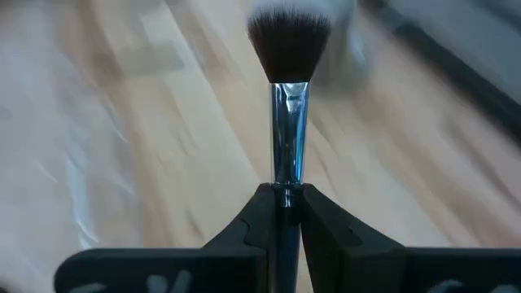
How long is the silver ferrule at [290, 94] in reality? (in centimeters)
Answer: Around 3.6 centimeters, longest side.
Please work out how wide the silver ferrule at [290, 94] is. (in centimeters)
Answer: 1.1 centimeters, roughly.
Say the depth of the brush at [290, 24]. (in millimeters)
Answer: I'd say 81 millimeters.
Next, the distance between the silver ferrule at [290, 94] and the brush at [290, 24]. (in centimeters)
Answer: I get 2.1 centimeters.
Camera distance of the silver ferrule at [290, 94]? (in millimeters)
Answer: That's 87 millimeters.
